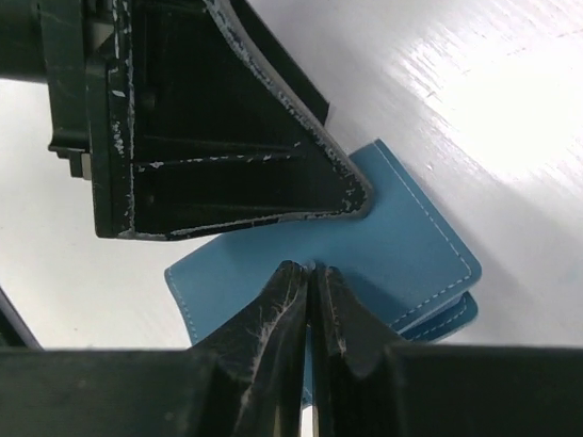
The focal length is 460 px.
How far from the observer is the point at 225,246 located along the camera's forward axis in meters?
0.154

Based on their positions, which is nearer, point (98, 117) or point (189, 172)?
point (98, 117)

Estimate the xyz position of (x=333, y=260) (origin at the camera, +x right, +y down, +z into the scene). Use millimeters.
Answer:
(14, 14, 148)

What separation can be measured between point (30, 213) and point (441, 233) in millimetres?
296

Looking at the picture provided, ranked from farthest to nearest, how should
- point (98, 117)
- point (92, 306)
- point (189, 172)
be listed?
point (92, 306)
point (189, 172)
point (98, 117)

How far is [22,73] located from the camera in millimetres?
147

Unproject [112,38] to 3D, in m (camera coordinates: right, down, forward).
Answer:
(-0.044, -0.044, 0.116)

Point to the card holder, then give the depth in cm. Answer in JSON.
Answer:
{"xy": [391, 235], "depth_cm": 14.7}

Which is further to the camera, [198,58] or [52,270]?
[52,270]

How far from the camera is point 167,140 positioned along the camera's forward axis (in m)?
0.133

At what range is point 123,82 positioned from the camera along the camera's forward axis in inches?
4.61

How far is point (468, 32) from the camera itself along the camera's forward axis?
199mm

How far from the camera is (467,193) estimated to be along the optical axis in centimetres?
20.4

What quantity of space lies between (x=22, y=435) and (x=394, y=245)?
126 mm

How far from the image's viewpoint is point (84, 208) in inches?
12.15

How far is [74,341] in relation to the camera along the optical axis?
1.052 feet

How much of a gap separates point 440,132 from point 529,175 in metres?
0.043
